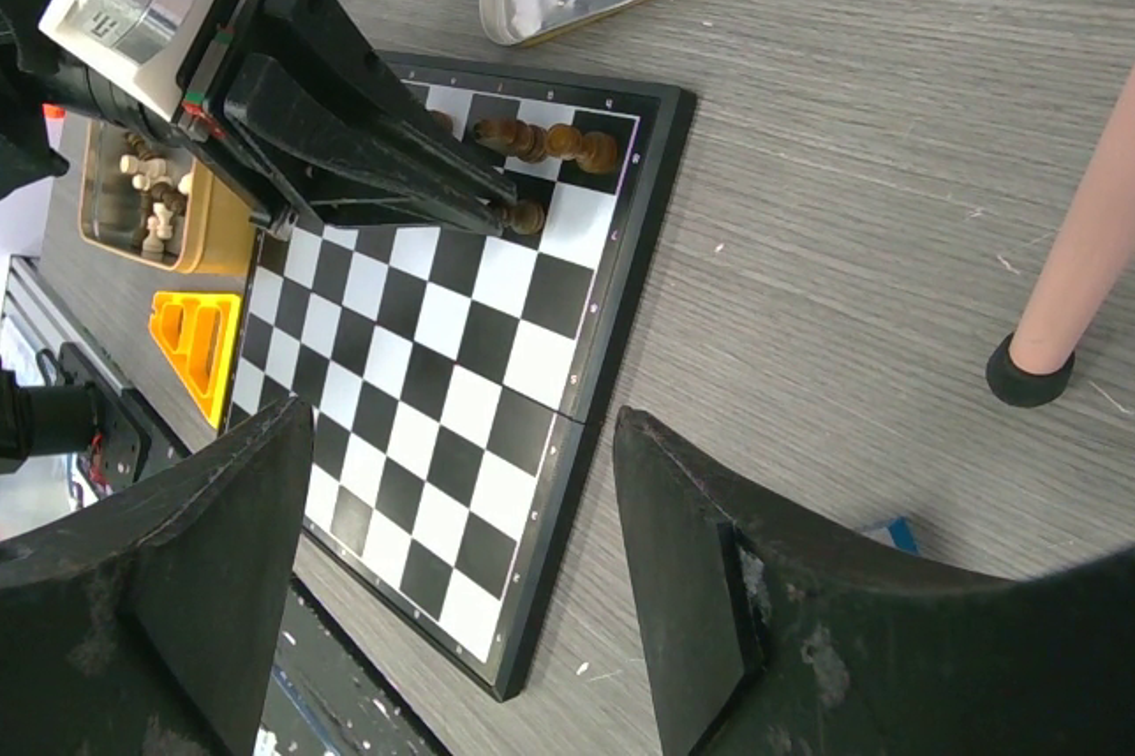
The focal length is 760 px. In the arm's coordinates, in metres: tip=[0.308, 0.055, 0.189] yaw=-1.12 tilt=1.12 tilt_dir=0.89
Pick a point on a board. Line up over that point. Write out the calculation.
Board: at (445, 333)
Spot straight below the gripper: (783, 406)
Error right in the picture ≈ -0.161 m
Error up in the picture ≈ 0.033 m
Picture right, in the arm's axes = (cos(yaw), sin(yaw)) = (cos(-1.12), sin(-1.12)) = (0.436, -0.900)
Picture up, in the arm's axes = (-sin(yaw), cos(yaw)) = (0.900, 0.436)
Move = error right × picture right + error up × picture up = -0.161 × (0.436, -0.900) + 0.033 × (0.900, 0.436) = (-0.040, 0.159) m
Target = tip + move = (0.308, 0.055) + (-0.040, 0.159) = (0.268, 0.214) m
Length of the move = √((-0.040)² + 0.159²) = 0.164 m
Already lined up (within 0.02 m)? 0.164 ≥ 0.02, so no
